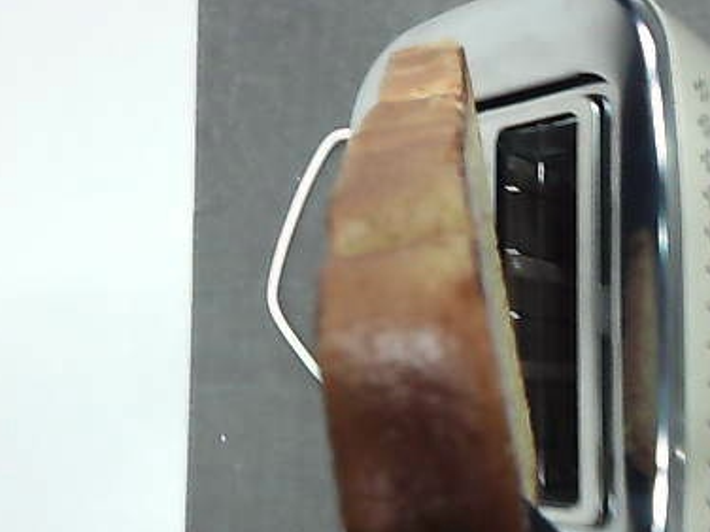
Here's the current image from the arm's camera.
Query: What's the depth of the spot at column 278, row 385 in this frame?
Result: 0.687 m
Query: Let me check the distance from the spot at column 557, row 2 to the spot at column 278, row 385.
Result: 0.442 m
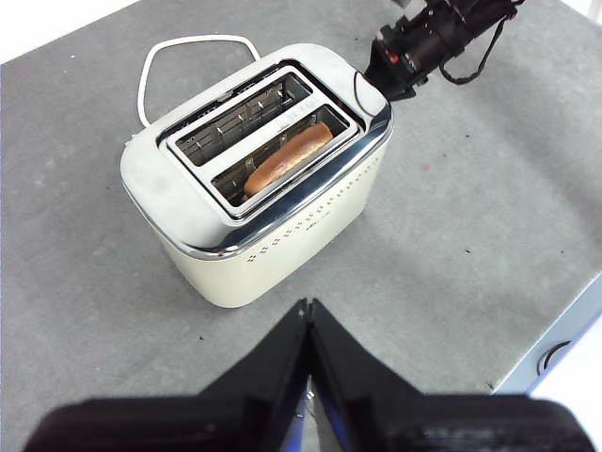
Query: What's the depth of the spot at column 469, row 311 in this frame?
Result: 0.518 m
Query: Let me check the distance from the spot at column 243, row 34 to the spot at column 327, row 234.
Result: 0.403 m
